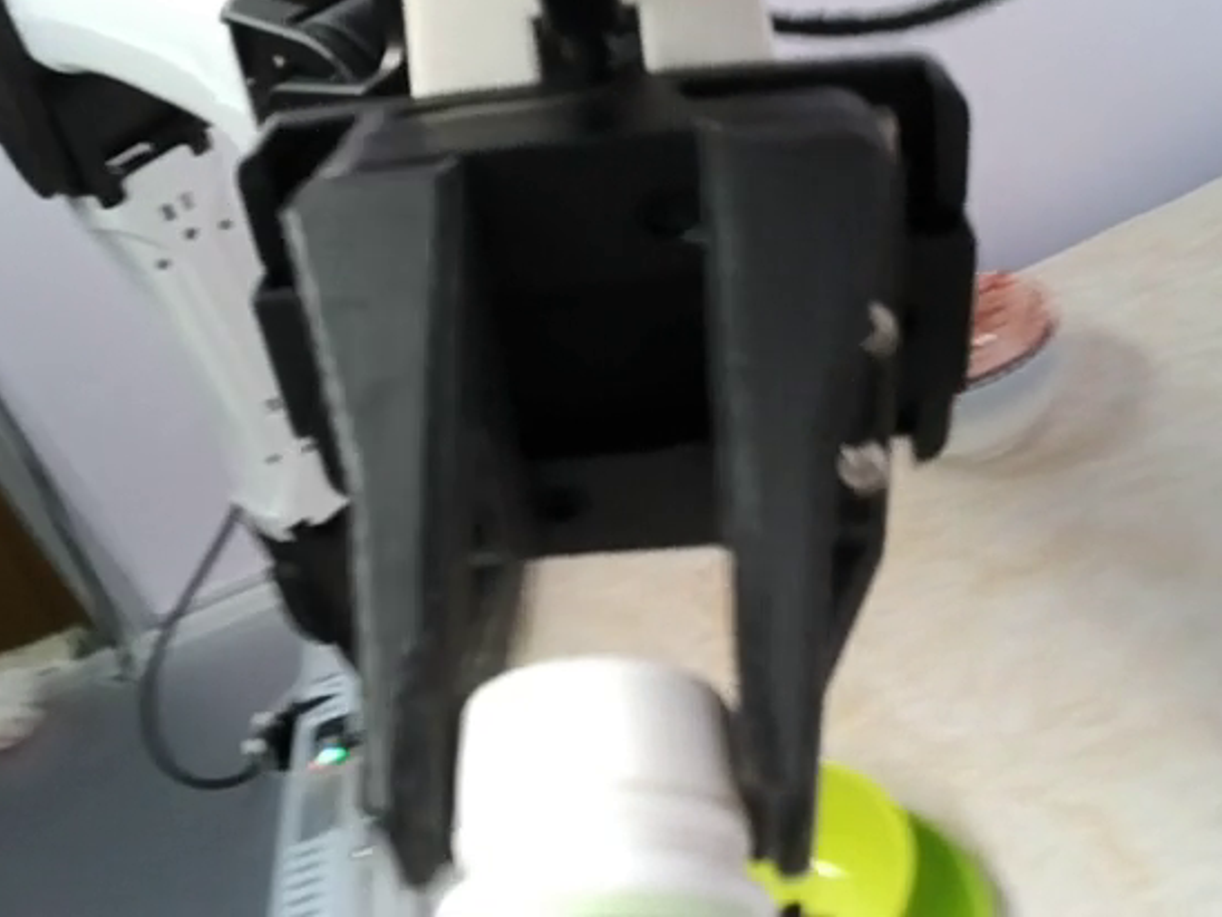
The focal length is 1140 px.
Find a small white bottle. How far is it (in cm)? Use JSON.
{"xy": [596, 795], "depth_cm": 8.4}
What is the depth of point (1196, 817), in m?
0.382
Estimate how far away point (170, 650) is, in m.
0.815
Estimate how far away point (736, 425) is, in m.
0.108
